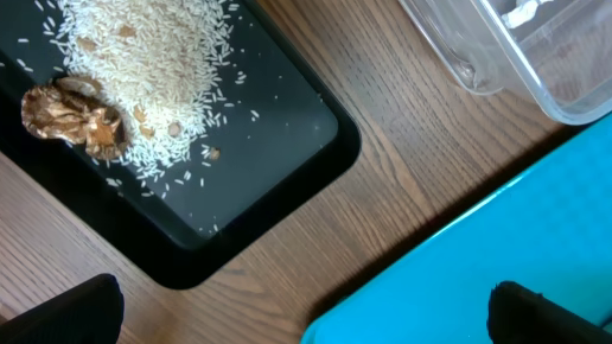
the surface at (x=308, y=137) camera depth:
291 millimetres
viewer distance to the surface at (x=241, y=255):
329 millimetres
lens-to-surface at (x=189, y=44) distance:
261 millimetres
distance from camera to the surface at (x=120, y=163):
291 millimetres
